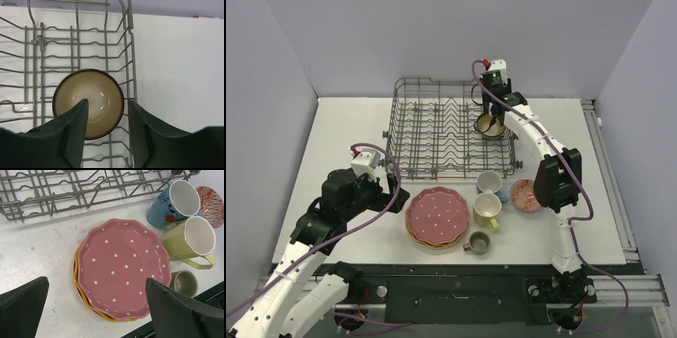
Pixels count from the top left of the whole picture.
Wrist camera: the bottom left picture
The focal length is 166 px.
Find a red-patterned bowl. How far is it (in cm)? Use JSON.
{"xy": [211, 204], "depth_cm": 46.3}
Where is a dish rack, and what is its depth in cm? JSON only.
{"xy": [55, 195], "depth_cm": 33.2}
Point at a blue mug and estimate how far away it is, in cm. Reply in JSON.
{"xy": [170, 204], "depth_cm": 33.3}
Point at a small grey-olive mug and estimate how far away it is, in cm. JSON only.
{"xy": [184, 283], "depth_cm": 40.3}
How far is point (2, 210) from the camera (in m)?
0.268
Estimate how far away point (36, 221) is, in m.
0.341
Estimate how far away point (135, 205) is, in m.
0.426
